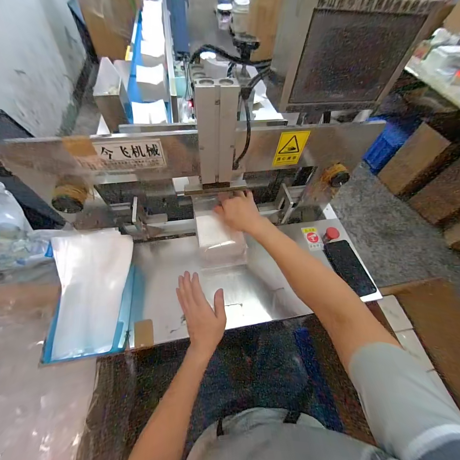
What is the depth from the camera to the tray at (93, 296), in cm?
44.7
